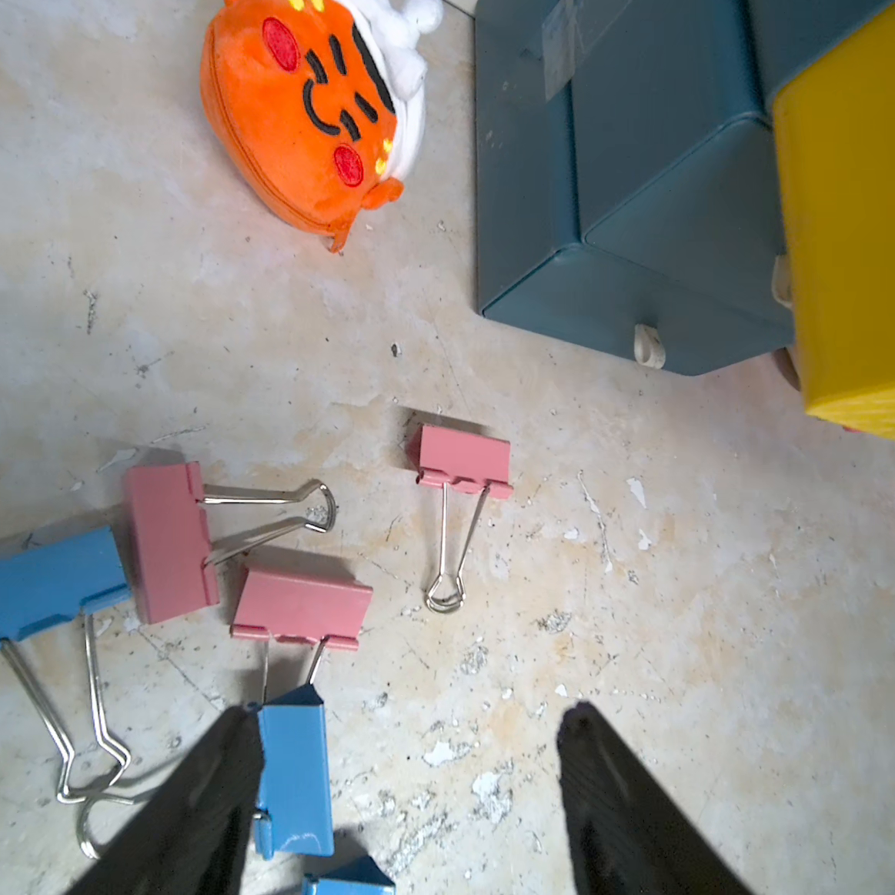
Can you confirm whether the gripper is to the right of the pink binder clip at 302,607?
=> yes
Answer up or down. In the frame, which way is the pink binder clip at 302,607 from the blue binder clip at 295,770?
=> up
Looking at this wrist camera image, in which direction, left or right, would the blue binder clip at 295,770 have to be shifted to sit in line with the gripper?
=> right
